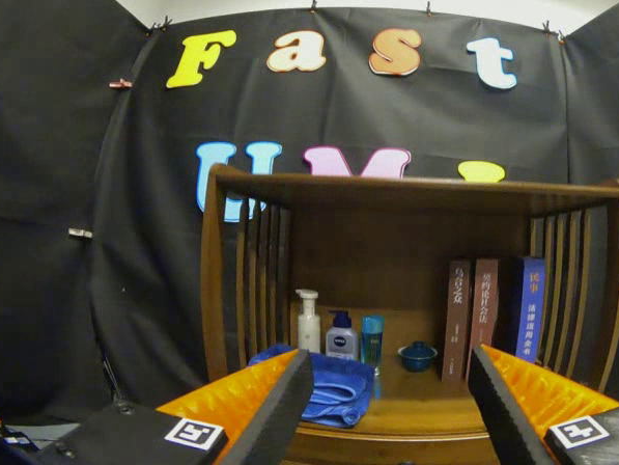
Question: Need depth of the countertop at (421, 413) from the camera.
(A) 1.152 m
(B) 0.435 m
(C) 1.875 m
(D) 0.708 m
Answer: (B) 0.435 m

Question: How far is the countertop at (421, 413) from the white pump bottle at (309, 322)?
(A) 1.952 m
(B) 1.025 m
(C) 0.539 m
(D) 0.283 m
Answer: (D) 0.283 m

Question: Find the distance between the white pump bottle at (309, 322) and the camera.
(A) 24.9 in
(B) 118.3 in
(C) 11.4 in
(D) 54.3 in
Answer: (A) 24.9 in

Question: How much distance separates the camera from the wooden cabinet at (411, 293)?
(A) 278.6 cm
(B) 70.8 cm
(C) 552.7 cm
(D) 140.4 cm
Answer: (B) 70.8 cm

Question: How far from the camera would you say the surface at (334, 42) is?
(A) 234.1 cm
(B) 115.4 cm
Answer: (B) 115.4 cm

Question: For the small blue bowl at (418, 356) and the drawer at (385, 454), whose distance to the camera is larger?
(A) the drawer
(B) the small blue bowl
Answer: (B) the small blue bowl

